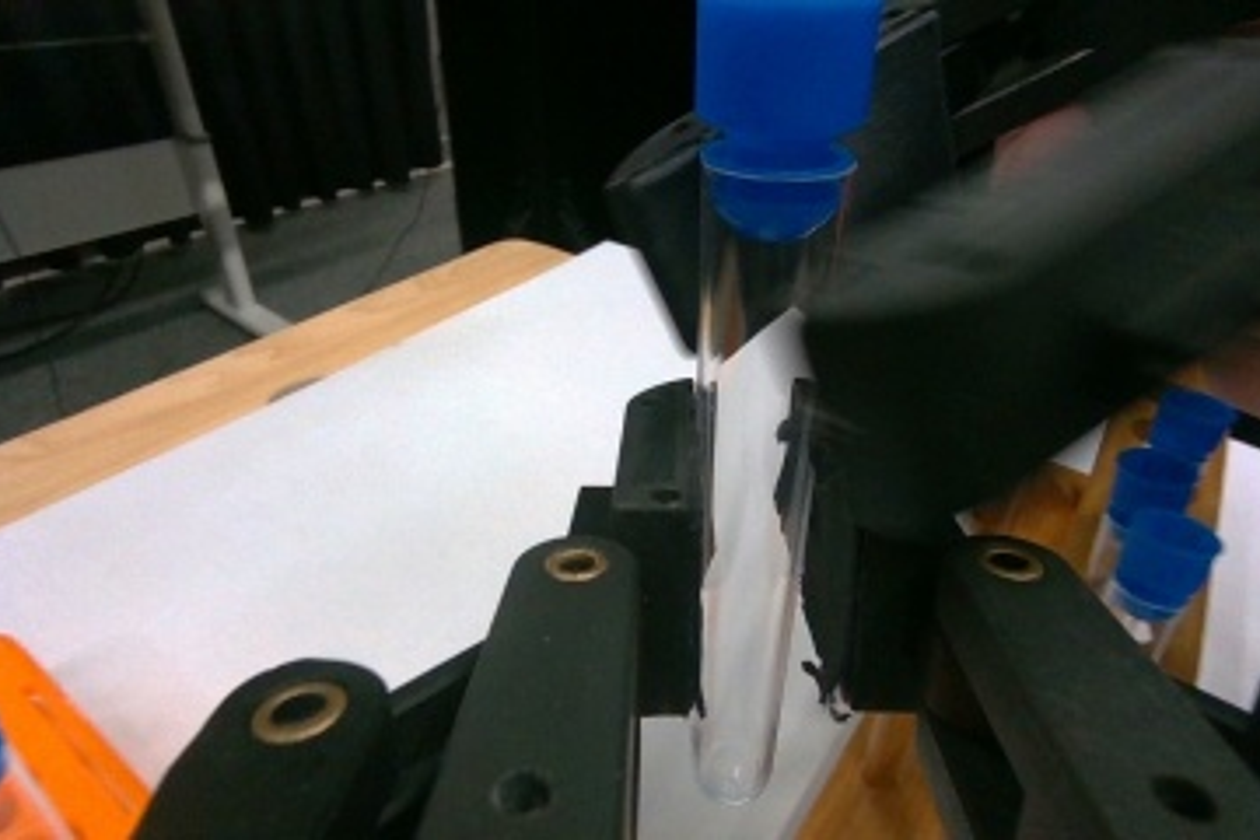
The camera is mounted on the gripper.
<question>Tell which is farther away: the blue-capped tube at (785, 50) or the blue cap at (1174, 547).</question>
<answer>blue cap</answer>
<question>What is the true length of the blue cap at (1174, 547), not its size in pixels, in cm? A rough figure will do. Just the number.</question>
<answer>2</answer>
